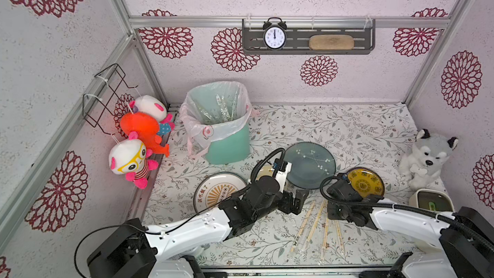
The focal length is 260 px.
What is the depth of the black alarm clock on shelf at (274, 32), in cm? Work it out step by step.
Physical size ≈ 12.2 cm
Edge pixels: (274, 16), (274, 49)
Size in the image = 49 - 16 = 33 px
Depth = focal length * physical size / size in the image = 260 * 12.2 / 33 = 96.1 cm
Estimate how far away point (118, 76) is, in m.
0.85
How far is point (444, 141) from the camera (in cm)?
83.6
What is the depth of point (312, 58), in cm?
110.2
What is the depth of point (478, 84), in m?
0.85
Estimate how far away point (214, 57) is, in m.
1.08
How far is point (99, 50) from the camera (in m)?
0.82
